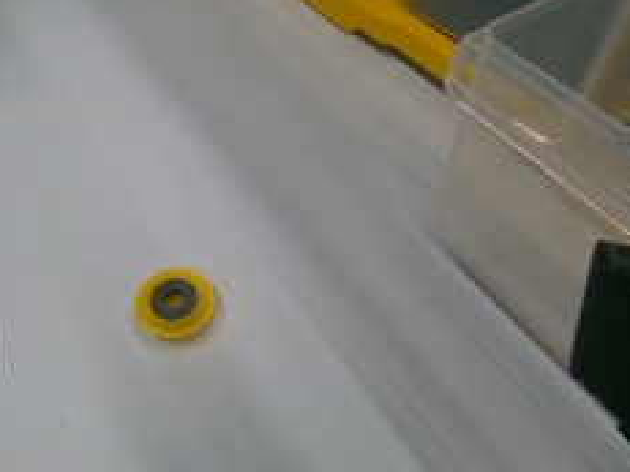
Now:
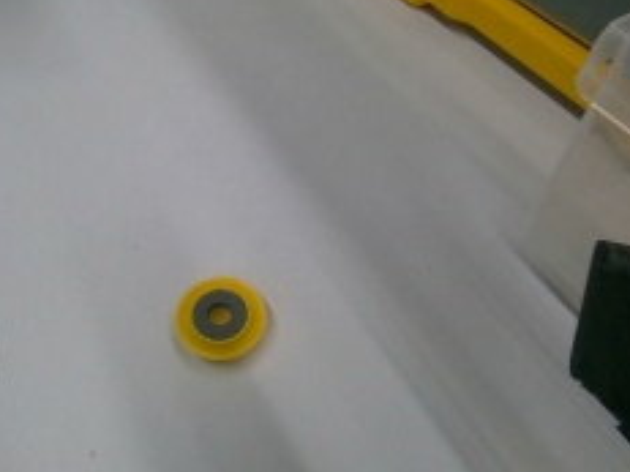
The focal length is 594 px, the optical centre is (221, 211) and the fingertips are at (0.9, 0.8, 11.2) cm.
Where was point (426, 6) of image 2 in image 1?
[358, 32]
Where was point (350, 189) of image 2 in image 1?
[289, 190]
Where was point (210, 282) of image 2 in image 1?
[165, 273]
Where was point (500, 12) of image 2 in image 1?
[419, 36]
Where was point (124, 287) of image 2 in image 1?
[88, 279]
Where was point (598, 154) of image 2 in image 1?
[492, 149]
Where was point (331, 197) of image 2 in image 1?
[272, 198]
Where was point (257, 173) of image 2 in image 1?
[207, 178]
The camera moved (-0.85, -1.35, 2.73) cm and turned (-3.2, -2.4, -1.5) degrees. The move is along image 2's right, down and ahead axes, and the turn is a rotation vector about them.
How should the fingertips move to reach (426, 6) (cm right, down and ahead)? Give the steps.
Same point in image 1: (358, 32)
Lens distortion: small
Corrected for the turn = (358, 32) rotated by (3.2, 2.4, 1.5) degrees = (393, -3)
Shift in x = 393 - 426 = -33 px
Pixels from centre = 393 - 221 = 172 px
Depth = (focal length · move right - pixels from centre · move ahead) / shift = (594 · (-0.85) - 172 · 2.73) / (-33) = (-504.9 - 469.56) / (-33) = -974.46 / (-33) = 29.5 cm
Right of the camera = (x - centre x) · depth / focal length = (426 - 221) · 29.5 / 594 = 10.2 cm
Down from the camera = (y - centre y) · depth / focal length = (6 - 211) · 29.5 / 594 = -10.2 cm
Offset = (right, down, depth) - fingertips = (10.2, -10.2, 29.5) - (0.9, 0.8, 11.2) = (9.3, -11.0, 18.3) cm
Is that point where the fingertips would close? no
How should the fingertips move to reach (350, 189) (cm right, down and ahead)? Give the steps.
Same point in image 1: (289, 190)
Lens distortion: small
Corrected for the turn = (289, 190) rotated by (3.2, 2.4, 1.5) degrees = (316, 159)
Shift in x = 316 - 350 = -34 px
Pixels from centre = 316 - 221 = 95 px
Depth = (focal length · move right - pixels from centre · move ahead) / shift = (594 · (-0.85) - 95 · 2.73) / (-34) = (-504.9 - 259.35) / (-34) = -764.25 / (-34) = 22.5 cm
Right of the camera = (x - centre x) · depth / focal length = (350 - 221) · 22.5 / 594 = 4.9 cm
Down from the camera = (y - centre y) · depth / focal length = (189 - 211) · 22.5 / 594 = -0.8 cm
Offset = (right, down, depth) - fingertips = (4.9, -0.8, 22.5) - (0.9, 0.8, 11.2) = (4.0, -1.6, 11.3) cm
Is that point where the fingertips would close? no
